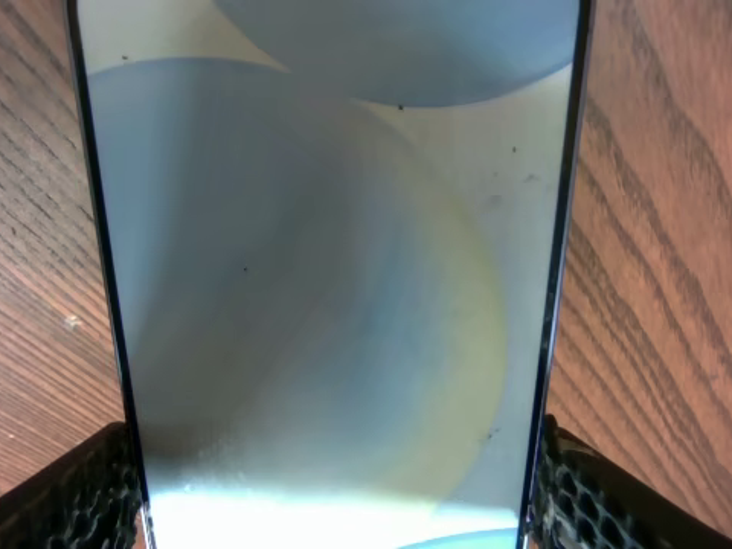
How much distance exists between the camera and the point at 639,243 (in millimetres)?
151

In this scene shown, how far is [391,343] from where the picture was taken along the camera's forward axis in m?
0.082

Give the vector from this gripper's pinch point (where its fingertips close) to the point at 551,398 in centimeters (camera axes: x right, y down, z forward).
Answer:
(7.7, 1.4, 10.0)

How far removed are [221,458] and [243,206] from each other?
4.6 cm

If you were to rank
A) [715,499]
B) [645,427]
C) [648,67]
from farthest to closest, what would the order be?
[715,499] → [645,427] → [648,67]

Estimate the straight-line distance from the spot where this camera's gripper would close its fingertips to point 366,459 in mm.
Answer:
8

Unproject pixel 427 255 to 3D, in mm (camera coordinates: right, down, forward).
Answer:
(10, -3, 78)

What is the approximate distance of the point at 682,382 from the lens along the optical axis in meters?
0.197

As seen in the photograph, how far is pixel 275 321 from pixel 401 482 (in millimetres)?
38

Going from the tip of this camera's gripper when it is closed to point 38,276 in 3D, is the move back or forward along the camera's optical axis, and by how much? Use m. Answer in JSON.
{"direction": "forward", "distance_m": 0.040}

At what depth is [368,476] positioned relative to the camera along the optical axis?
89 millimetres

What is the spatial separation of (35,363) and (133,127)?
0.406 feet

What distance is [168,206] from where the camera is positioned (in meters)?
0.074

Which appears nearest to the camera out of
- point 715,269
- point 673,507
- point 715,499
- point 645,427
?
point 673,507

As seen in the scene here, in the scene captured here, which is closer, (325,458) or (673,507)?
(673,507)

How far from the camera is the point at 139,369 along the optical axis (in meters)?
0.082

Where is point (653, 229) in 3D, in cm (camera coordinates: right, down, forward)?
(8.4, -1.3, 14.8)

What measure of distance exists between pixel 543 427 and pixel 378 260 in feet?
0.147

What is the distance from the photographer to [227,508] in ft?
0.297

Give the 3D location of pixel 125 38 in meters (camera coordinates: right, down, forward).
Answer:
(-0.034, -0.033, 0.067)

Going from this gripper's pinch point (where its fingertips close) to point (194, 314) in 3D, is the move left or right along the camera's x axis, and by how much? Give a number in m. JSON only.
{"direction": "left", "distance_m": 0.023}

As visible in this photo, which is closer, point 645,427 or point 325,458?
point 325,458

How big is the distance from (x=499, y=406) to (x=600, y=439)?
160 millimetres

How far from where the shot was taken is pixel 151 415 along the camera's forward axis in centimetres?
8.5

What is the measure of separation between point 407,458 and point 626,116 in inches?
3.88

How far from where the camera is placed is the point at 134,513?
8.8 cm

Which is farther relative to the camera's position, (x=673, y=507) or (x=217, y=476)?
(x=217, y=476)
